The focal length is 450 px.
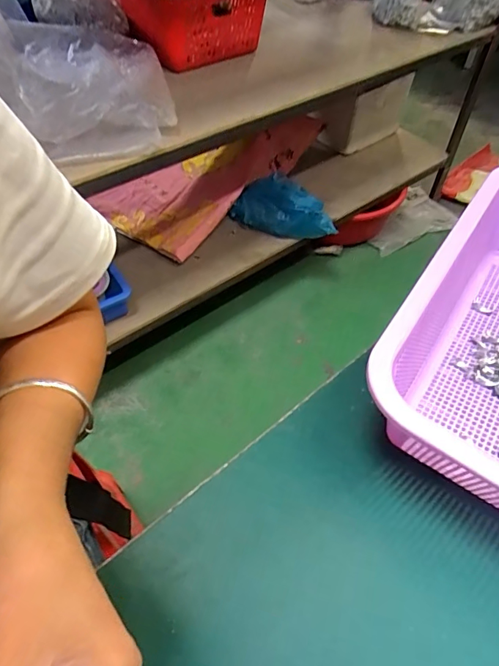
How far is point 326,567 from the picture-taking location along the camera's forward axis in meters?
0.266

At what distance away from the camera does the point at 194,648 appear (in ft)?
0.771

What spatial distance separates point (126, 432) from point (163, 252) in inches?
17.86

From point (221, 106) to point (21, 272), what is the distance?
708mm

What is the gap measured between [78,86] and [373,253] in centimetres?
95.8

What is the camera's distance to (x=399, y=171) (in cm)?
129.0

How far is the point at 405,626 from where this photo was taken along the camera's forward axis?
24.9cm

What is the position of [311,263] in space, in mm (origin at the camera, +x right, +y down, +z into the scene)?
(193, -216, 1399)

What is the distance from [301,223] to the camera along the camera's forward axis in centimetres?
113.5

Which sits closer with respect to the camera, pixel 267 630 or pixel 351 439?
pixel 267 630

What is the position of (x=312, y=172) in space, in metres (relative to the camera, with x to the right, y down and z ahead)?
(0.177, -0.446, 1.255)

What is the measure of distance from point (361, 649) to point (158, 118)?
31.10 inches

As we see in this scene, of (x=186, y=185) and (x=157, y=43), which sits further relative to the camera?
(x=186, y=185)

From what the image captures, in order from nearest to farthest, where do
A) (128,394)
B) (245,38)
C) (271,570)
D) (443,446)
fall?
(443,446) → (271,570) → (245,38) → (128,394)

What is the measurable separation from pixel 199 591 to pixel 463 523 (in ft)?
0.548

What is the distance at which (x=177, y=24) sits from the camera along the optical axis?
897 millimetres

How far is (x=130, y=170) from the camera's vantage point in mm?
739

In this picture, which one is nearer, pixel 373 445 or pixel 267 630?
pixel 267 630

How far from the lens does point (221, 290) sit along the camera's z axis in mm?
1096

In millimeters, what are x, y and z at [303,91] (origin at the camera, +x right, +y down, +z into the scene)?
(95, -427, 795)

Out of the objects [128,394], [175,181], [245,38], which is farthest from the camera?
[175,181]

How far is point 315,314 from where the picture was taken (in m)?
1.296

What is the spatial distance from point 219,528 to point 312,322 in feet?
3.411
